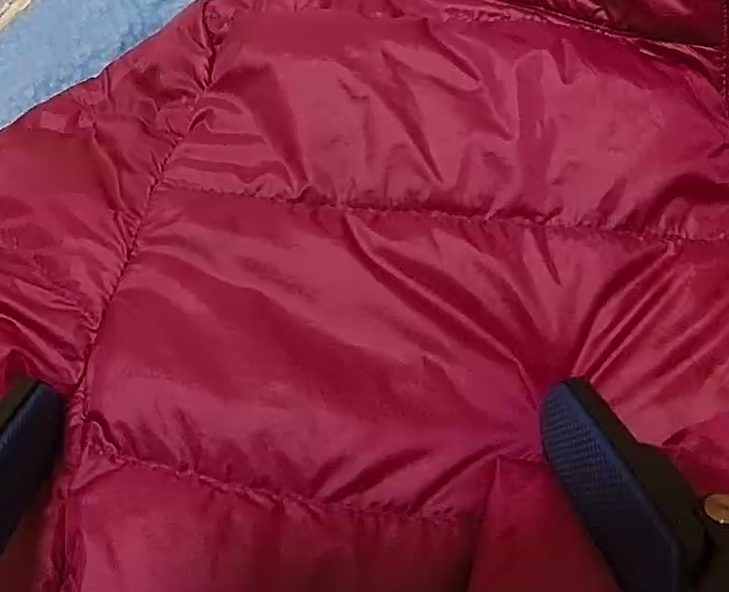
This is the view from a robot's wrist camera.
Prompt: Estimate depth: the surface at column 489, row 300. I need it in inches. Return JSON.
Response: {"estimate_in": 4.4}

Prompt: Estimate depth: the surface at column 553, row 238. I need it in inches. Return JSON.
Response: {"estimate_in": 4.6}

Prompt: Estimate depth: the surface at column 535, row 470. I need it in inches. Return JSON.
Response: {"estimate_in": 3.9}

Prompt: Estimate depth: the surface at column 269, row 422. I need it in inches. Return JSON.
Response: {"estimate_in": 3.8}

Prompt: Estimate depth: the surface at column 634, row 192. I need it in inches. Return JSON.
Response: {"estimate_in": 4.7}

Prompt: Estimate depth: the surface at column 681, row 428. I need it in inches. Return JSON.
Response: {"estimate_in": 3.9}

